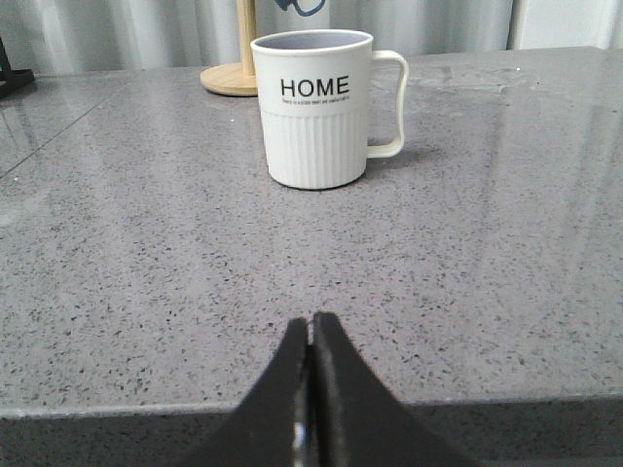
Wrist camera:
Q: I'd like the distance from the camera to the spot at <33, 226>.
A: About 0.316 metres
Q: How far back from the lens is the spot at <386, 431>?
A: About 0.068 metres
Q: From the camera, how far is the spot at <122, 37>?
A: About 0.723 metres
